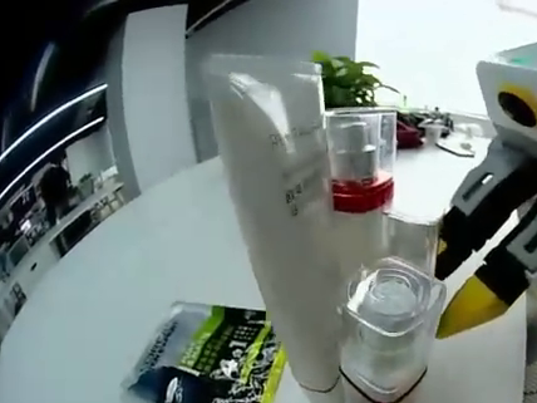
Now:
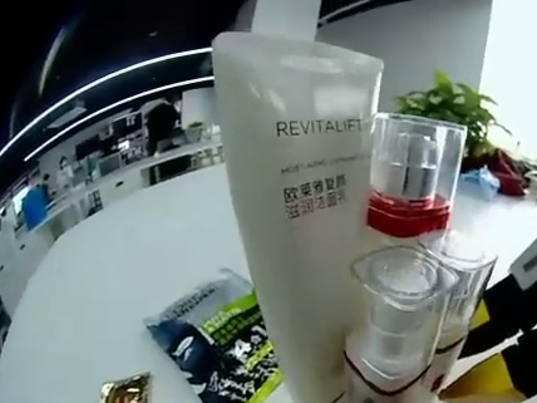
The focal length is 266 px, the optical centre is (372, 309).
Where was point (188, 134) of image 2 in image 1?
[82, 190]
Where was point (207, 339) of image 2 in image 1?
[192, 373]
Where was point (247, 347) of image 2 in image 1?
[233, 363]
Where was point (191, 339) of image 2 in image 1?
[176, 380]
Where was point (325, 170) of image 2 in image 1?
[306, 169]
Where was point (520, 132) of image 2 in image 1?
[403, 86]
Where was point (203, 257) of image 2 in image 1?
[149, 300]
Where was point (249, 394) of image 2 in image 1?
out of view
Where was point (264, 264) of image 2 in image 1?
[273, 262]
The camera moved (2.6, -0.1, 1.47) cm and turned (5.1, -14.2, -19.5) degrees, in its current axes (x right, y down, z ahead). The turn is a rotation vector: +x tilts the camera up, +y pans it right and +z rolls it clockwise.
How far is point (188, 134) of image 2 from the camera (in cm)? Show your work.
Match in image 1: (82, 190)
Lens distortion: too large to triangulate
Depth ≈ 225.9 cm
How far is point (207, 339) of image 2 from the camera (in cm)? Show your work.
Match in image 1: (192, 373)
Lens distortion: too large to triangulate
Depth ≈ 19.4 cm
